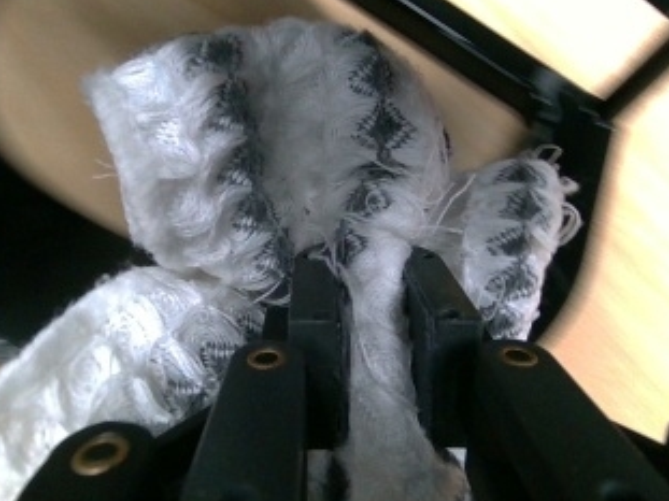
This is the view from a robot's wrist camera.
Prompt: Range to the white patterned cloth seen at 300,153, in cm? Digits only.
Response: 9.3

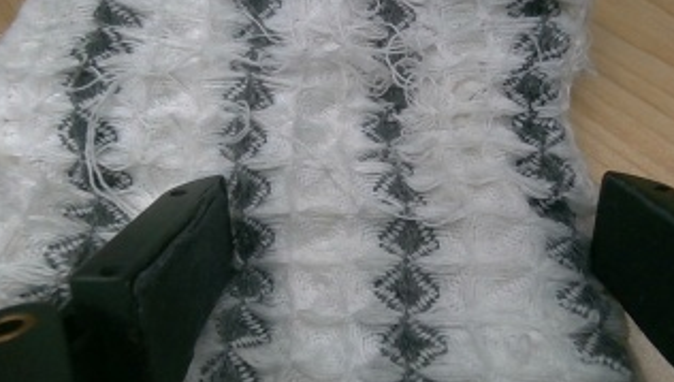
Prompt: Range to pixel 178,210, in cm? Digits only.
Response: 7.8

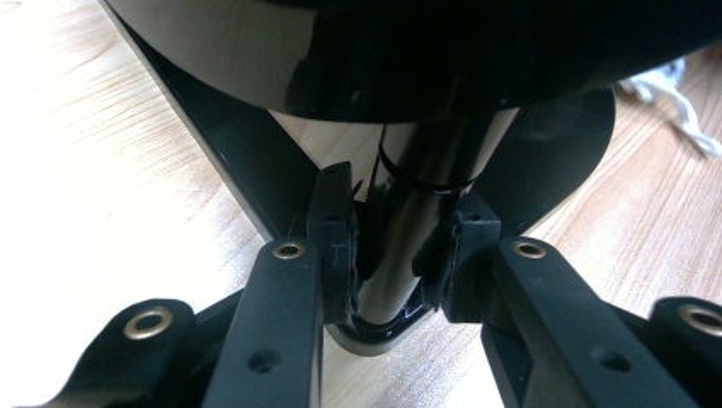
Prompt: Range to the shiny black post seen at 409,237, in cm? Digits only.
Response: 8.1

